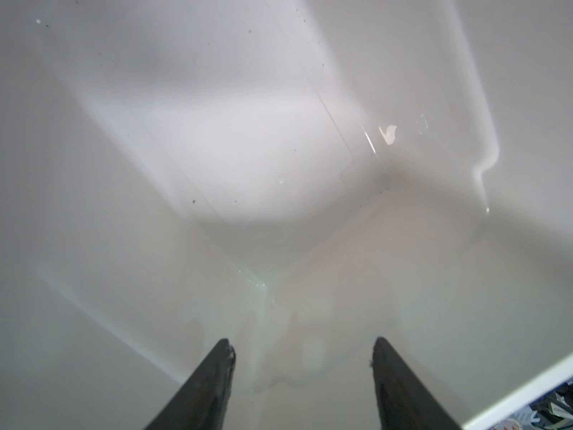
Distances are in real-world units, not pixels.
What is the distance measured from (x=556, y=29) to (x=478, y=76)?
0.105 ft

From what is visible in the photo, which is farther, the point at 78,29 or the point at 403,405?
the point at 78,29

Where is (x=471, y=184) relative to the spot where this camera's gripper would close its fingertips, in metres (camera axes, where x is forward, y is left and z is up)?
(0.049, -0.110, 0.069)

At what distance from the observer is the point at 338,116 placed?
221 mm

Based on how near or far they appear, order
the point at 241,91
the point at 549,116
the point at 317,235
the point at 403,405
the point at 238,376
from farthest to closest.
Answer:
the point at 317,235
the point at 241,91
the point at 238,376
the point at 549,116
the point at 403,405

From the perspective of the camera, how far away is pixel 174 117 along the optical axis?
0.700 feet

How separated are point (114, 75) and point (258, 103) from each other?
114 mm

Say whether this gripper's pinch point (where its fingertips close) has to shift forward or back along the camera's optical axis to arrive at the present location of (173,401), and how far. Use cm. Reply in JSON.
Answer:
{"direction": "back", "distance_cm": 2.7}

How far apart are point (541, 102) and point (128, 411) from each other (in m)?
0.22

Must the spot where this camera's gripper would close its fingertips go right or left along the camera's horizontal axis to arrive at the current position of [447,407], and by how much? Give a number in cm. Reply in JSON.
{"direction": "right", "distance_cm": 6.9}

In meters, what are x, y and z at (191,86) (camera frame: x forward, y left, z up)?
(0.207, 0.078, 0.101)

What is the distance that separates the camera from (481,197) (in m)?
0.14

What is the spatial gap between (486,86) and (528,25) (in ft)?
0.09

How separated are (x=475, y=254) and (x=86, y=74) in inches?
12.16

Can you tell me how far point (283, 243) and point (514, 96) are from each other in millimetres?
202

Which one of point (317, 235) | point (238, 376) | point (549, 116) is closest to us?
point (549, 116)

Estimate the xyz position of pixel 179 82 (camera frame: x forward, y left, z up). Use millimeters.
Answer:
(206, 87, 102)

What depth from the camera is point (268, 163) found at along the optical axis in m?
0.23

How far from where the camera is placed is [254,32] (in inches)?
7.81

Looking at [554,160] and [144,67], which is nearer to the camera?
[554,160]

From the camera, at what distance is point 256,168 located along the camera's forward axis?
0.755 ft

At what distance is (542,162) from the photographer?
0.10 meters

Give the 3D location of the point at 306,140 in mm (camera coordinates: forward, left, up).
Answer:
(226, -20, 65)

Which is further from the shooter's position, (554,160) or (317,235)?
(317,235)

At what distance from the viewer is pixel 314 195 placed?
24.2 cm

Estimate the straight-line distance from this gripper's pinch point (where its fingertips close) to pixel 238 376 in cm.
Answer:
12.3

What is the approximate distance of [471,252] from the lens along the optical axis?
147mm
